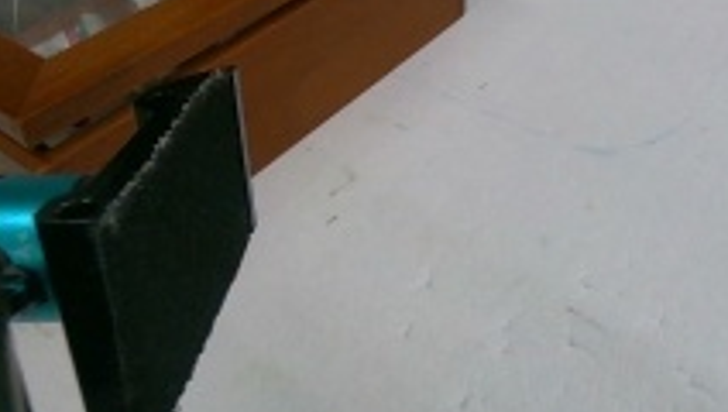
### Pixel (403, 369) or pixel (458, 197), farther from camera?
pixel (458, 197)

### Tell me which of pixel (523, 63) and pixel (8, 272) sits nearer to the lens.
pixel (8, 272)

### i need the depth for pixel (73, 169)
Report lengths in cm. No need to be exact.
around 22 cm

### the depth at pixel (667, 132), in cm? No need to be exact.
around 26 cm

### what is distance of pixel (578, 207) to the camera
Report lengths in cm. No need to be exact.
around 24 cm

